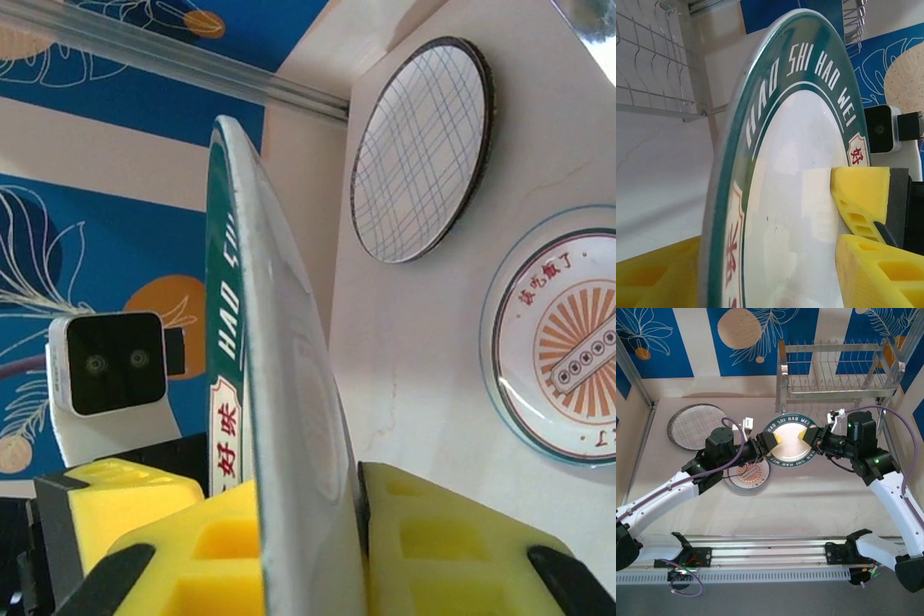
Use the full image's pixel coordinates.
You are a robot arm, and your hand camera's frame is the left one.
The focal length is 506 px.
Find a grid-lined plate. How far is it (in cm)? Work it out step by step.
Position in the image: (420, 148)
Edge pixels: (380, 261), (468, 41)
Span in the image = sqrt((468 - 380)^2 + (261 - 41)^2) = 237 px
Real span: about 26.1 cm
Depth = focal length * real span / span in the image = 506 * 26.1 / 237 = 55.7 cm
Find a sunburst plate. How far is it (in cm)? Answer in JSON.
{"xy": [593, 340], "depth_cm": 40.0}
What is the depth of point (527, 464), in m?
0.449
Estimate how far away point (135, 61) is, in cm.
76.6
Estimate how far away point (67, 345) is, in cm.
20.7
